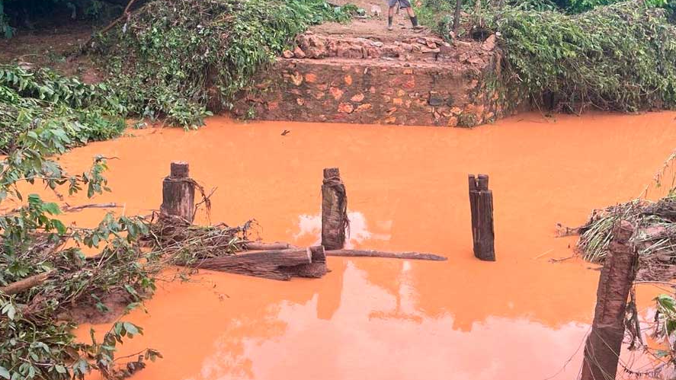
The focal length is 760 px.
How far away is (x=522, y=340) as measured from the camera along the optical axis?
17.1 ft

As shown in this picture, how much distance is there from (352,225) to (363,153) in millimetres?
2645

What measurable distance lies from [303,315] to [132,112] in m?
6.30

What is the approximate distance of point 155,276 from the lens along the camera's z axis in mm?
5874

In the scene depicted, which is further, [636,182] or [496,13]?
[496,13]

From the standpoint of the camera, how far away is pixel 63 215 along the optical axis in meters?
7.13

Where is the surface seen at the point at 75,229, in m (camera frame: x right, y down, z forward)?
(-1.89, 0.28, 5.54)

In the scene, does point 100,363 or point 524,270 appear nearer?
point 100,363

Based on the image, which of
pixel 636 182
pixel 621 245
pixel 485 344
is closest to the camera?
pixel 621 245

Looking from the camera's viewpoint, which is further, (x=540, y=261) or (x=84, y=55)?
(x=84, y=55)

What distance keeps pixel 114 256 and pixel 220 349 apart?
3.67 ft

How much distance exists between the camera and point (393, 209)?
7.75 metres

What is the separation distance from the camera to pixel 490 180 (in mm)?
8677

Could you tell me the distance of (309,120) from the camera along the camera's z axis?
1128 cm

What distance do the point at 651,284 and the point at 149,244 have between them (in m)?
4.08

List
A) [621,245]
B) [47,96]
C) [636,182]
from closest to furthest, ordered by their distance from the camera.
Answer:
1. [621,245]
2. [636,182]
3. [47,96]

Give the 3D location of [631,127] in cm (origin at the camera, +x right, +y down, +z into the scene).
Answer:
(465, -99, 1176)

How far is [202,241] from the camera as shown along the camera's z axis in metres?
6.14

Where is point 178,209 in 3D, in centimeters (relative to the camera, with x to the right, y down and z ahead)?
(-129, 15, 622)

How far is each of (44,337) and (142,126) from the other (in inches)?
242

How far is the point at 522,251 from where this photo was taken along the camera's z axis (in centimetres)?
667

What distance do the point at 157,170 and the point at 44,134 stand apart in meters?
4.22

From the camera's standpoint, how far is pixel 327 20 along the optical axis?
13.5m
